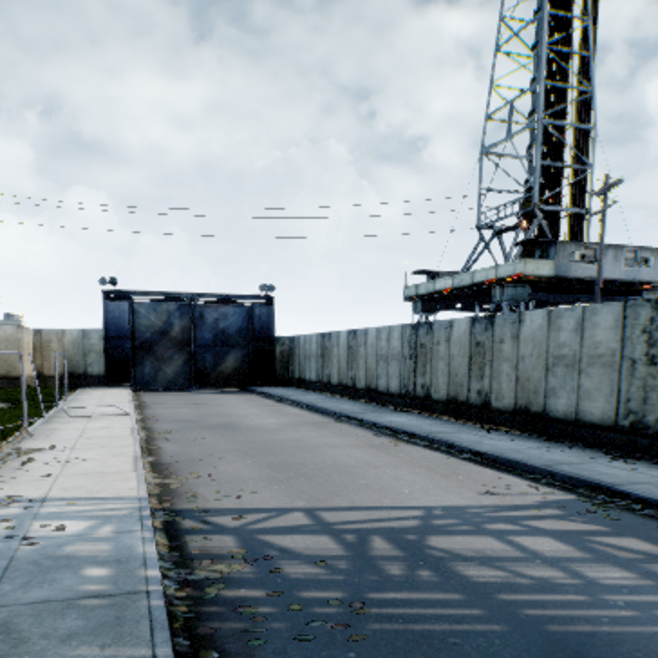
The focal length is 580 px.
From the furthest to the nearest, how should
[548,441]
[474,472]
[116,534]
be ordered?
[548,441], [474,472], [116,534]

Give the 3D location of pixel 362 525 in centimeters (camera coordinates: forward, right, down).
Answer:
(780, 46, 278)

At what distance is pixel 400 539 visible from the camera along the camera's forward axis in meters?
7.21

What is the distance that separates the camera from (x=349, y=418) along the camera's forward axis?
21.0 meters

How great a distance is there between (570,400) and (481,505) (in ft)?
23.0

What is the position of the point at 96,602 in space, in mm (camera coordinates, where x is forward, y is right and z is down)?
(4607, -2030, 2391)

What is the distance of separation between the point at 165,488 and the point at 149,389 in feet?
95.6

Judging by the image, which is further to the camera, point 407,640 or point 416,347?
point 416,347

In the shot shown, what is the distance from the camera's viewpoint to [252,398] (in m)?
30.7

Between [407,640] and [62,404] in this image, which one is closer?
[407,640]

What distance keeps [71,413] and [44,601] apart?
56.0 feet

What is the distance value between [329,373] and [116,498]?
24044 millimetres

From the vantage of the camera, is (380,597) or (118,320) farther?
(118,320)

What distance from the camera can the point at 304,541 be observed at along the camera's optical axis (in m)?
7.03

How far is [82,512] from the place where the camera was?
7.42 meters

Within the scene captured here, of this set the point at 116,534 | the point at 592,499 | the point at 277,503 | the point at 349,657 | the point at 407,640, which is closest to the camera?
the point at 349,657

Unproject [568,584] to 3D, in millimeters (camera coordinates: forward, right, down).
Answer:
(5841, 2503, 2704)

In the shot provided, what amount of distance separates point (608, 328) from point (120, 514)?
11.7 metres

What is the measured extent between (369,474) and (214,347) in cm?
2855

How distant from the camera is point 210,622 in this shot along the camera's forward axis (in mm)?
4707

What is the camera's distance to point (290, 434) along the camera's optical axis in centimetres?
1689

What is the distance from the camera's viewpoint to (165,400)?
2879 centimetres

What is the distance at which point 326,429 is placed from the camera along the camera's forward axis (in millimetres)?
18287
